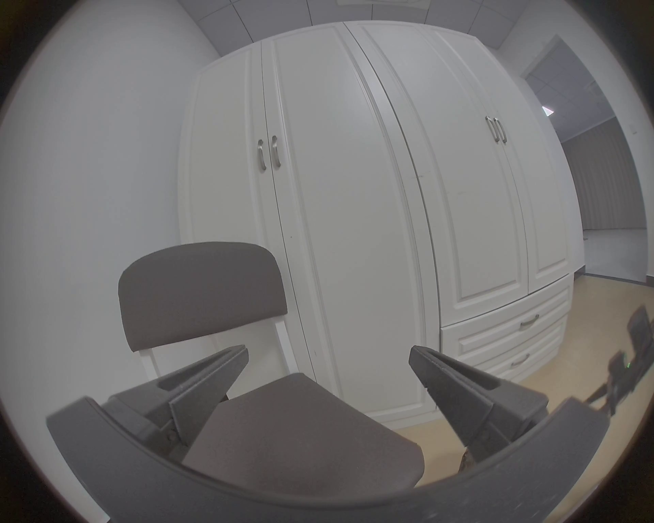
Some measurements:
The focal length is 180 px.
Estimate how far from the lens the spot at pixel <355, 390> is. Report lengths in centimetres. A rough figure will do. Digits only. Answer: 49
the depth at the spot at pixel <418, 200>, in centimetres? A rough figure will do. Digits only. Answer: 43
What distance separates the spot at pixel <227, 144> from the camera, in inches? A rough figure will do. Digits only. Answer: 19
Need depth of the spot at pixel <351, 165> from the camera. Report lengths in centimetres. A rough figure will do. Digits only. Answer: 45
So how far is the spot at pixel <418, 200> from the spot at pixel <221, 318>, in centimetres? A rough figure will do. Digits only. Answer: 57
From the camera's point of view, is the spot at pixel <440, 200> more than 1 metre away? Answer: No
